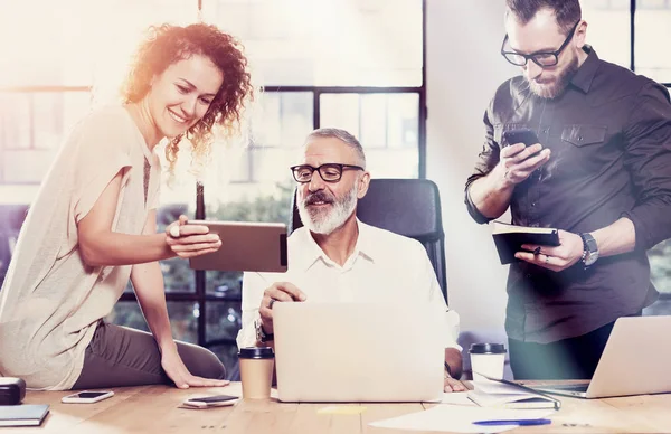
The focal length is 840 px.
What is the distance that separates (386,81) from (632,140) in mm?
2239

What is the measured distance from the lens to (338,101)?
4.56 meters

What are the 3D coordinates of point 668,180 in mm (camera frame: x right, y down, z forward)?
(944, -103, 2381)

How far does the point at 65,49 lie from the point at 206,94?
269cm

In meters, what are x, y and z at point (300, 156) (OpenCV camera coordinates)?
(-0.11, -0.20, 2.71)

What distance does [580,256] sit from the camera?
231cm

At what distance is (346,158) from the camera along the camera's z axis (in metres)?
2.70

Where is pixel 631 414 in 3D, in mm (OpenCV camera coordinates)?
(562, 375, 1594)

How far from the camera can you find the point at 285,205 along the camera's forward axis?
4.74 meters

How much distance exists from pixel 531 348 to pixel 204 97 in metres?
1.24

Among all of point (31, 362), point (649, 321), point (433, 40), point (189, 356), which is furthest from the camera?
point (433, 40)

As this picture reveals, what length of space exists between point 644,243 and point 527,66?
623 millimetres

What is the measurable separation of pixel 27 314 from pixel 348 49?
9.63 feet

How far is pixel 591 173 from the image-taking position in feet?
8.20

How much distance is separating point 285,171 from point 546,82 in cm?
232

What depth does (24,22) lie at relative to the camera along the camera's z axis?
472 cm

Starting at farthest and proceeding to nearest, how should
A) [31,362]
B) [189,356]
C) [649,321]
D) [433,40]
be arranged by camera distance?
[433,40], [189,356], [31,362], [649,321]

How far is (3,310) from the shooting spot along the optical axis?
2059 mm

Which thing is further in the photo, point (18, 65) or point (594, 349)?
point (18, 65)

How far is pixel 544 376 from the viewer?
245cm

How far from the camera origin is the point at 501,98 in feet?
9.05

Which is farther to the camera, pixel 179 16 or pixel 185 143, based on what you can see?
pixel 179 16

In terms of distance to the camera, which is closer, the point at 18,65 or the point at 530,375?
the point at 530,375
